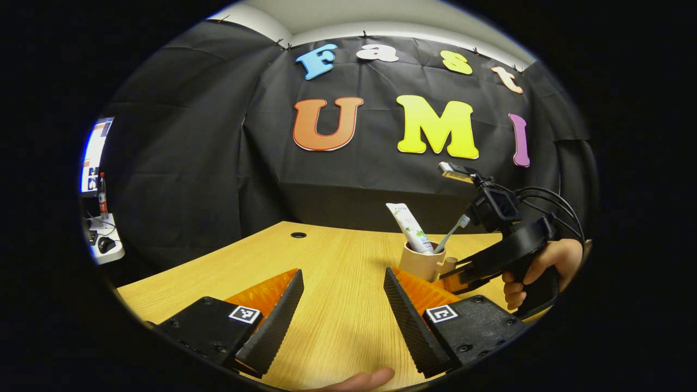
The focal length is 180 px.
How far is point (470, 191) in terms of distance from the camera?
547 mm

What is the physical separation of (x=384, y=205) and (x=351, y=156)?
0.757ft

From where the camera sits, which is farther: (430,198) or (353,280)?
(430,198)

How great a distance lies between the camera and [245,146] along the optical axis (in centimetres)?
58.8

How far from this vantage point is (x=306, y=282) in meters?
0.27

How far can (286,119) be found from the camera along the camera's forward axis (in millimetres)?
615

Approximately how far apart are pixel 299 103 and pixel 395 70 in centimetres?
47.5

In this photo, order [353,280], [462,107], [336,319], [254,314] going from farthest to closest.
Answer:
[462,107] > [353,280] > [336,319] > [254,314]

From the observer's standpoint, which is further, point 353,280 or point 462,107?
point 462,107

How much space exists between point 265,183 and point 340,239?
0.38m

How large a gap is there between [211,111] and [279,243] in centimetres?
57.8

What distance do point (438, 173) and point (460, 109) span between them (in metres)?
0.35

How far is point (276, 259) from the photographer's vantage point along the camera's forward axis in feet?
1.10

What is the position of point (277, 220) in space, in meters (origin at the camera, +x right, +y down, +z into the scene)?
(-0.276, 0.099, 0.662)

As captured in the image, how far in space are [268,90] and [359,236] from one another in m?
0.80

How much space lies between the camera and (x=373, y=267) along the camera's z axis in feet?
1.13

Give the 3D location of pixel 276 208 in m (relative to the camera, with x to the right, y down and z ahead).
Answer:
(-0.273, 0.044, 0.655)

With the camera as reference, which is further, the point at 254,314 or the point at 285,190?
the point at 285,190

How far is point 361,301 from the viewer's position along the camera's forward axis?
22.4cm

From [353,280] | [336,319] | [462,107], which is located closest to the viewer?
[336,319]

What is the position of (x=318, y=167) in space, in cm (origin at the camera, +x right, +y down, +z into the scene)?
(-9.9, -12.8, 61.5)

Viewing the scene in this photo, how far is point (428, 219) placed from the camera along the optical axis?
0.59 meters

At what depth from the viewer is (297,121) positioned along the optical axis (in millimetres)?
620
